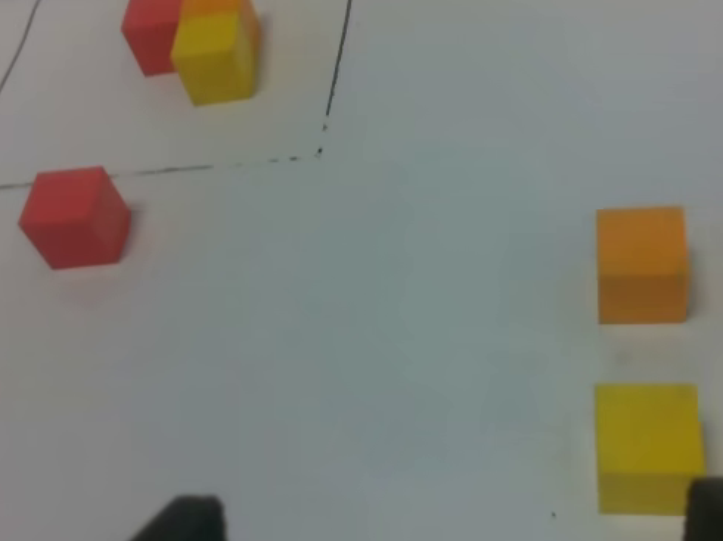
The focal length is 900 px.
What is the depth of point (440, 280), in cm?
47.4
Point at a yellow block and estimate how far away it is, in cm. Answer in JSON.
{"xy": [648, 445], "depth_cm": 35.3}
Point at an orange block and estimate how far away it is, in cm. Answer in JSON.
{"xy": [642, 264], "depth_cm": 40.8}
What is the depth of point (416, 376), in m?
0.44
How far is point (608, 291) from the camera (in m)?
0.42
